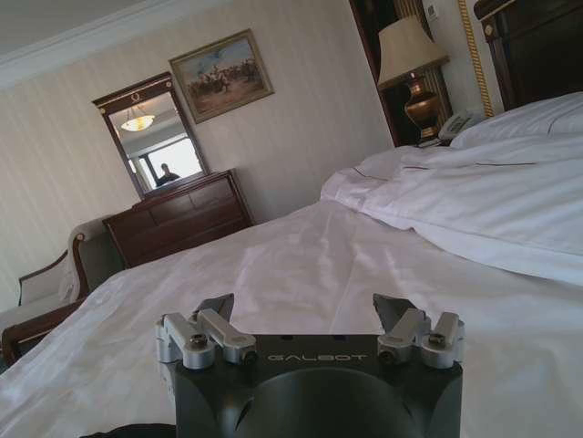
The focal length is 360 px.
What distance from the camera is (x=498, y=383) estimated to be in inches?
12.95

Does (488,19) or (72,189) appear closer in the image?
(488,19)

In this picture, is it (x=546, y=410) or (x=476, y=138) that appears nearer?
(x=546, y=410)

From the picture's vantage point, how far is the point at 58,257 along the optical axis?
3.485 metres

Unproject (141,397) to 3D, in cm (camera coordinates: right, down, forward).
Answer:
(-21.8, 26.3, 53.0)

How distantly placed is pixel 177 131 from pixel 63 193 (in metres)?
1.253

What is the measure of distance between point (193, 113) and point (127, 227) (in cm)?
121.2

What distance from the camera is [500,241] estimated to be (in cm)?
49.0

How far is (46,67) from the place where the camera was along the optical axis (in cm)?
317.3

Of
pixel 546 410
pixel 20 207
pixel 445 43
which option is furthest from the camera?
pixel 20 207

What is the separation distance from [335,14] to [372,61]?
1.823 feet

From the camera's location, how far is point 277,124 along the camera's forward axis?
3.420m

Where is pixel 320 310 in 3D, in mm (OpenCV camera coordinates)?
(54, 147, 594)

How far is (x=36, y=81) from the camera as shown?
320.7 centimetres

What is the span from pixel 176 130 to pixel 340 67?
5.422ft

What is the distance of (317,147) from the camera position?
348.1 centimetres

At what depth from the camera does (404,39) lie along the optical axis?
2.030m

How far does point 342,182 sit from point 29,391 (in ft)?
3.638

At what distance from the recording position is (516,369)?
338mm

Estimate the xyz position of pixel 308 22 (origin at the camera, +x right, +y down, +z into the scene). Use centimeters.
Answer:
(19.3, -184.4, 327.6)

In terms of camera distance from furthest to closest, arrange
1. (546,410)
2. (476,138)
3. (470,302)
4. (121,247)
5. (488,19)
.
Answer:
(121,247), (488,19), (476,138), (470,302), (546,410)

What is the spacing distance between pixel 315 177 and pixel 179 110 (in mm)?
1425

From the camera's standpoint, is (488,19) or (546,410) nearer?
(546,410)
